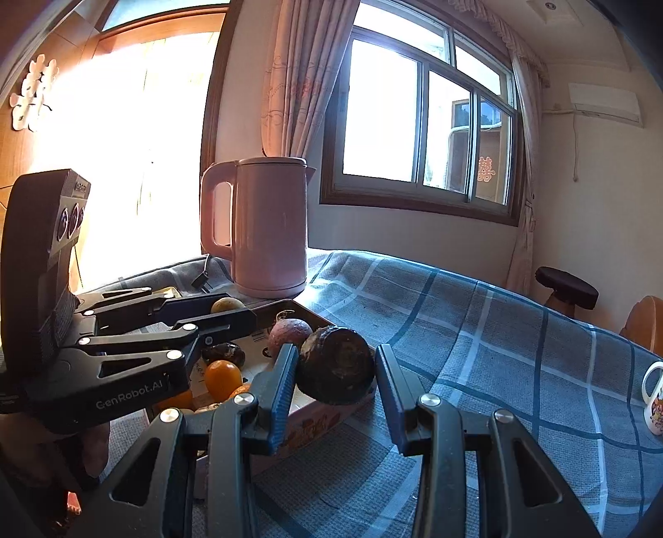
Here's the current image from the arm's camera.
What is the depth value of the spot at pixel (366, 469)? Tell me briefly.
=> Roughly 0.15 m.
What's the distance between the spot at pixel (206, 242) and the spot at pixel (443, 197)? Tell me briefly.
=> Estimated: 1.52 m.
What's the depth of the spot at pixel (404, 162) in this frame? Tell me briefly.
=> Estimated at 1.34 m.
